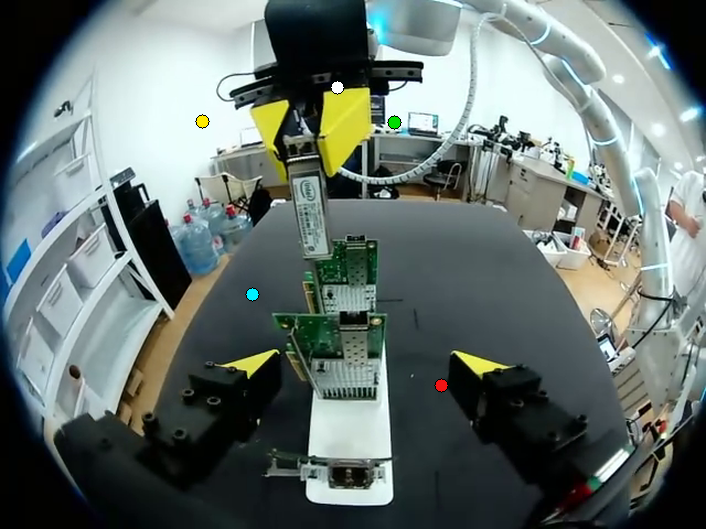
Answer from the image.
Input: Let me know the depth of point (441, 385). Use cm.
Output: About 23 cm.
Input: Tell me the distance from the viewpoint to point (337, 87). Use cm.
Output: It's 11 cm away.
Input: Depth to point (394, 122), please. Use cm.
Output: The camera is 223 cm from point (394, 122).
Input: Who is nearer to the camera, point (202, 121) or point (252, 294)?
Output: Point (252, 294) is closest.
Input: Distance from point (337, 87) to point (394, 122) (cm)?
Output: I'd say 265 cm.
